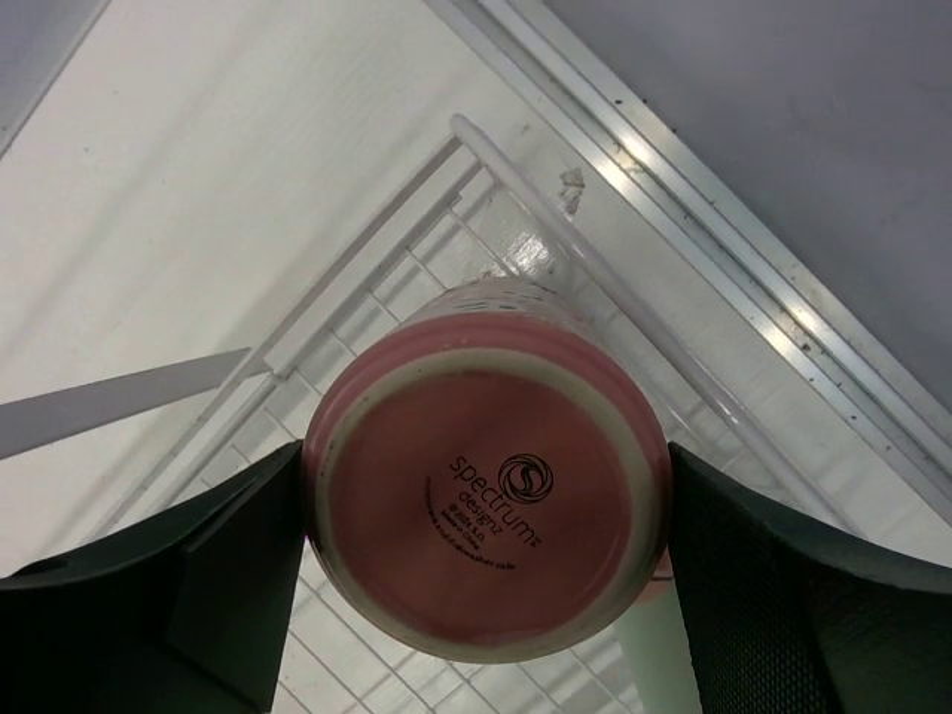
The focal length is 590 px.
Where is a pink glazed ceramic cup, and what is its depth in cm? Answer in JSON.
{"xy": [487, 467], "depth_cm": 11.6}
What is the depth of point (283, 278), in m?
0.318
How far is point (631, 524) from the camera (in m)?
0.116
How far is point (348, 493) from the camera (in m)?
0.119
